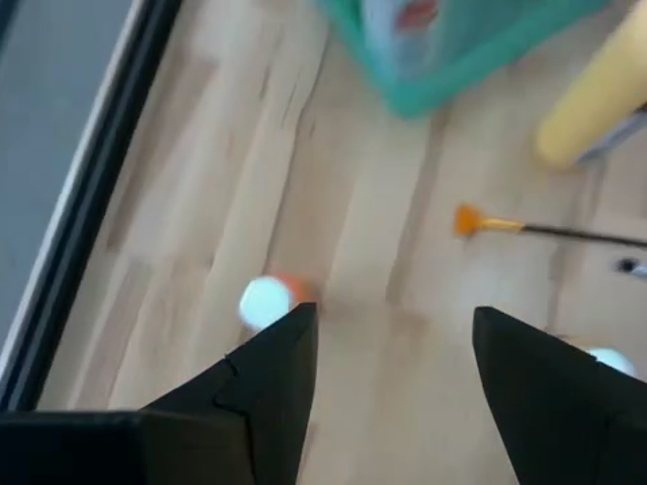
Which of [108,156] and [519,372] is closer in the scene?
[519,372]

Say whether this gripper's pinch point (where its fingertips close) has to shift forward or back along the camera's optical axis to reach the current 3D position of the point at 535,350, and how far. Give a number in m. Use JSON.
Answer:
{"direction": "back", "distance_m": 0.033}

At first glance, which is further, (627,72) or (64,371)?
(64,371)

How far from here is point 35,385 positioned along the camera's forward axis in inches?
13.43

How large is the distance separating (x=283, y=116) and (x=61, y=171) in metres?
1.239

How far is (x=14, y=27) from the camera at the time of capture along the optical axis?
142.6 centimetres

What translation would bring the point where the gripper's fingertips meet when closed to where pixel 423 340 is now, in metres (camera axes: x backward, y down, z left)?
(-0.202, 0.050, -0.054)

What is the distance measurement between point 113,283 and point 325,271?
0.543 ft

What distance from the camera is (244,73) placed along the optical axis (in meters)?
0.360

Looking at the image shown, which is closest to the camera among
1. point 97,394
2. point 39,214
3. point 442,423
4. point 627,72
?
point 627,72

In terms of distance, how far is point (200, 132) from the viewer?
358 mm

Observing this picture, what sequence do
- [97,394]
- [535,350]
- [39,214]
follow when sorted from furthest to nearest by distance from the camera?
1. [39,214]
2. [97,394]
3. [535,350]

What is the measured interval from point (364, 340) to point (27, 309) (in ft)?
0.827

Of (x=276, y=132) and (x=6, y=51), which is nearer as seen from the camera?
(x=276, y=132)

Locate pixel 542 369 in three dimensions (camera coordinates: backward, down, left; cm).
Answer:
(-7.1, 2.2, -3.7)

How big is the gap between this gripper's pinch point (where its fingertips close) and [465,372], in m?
0.224

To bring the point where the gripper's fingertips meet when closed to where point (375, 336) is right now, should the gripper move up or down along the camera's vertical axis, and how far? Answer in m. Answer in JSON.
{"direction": "down", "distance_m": 0.048}

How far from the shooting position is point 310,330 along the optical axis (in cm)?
9.3

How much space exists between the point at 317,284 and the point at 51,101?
1.401m

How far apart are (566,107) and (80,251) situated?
361 millimetres

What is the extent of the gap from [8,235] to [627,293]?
154.2 cm

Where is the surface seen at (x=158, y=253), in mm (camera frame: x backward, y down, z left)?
(-348, 9, 127)

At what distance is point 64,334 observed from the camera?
35.0 centimetres

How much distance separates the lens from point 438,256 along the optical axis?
317 mm

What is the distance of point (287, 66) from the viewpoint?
1.167 feet

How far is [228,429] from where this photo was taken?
5.4 centimetres

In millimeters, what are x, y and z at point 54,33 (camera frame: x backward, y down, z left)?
(-1405, -645, 823)
